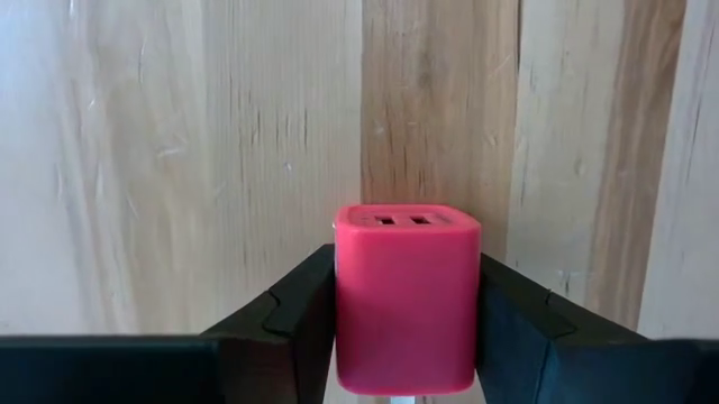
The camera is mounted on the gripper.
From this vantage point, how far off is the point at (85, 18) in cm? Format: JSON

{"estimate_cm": 9.3}

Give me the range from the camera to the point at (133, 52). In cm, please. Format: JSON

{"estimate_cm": 9.4}

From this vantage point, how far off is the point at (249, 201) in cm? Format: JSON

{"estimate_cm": 10.1}

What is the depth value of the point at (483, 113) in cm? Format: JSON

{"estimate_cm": 9.6}

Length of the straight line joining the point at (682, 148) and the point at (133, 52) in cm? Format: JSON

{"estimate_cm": 14.8}

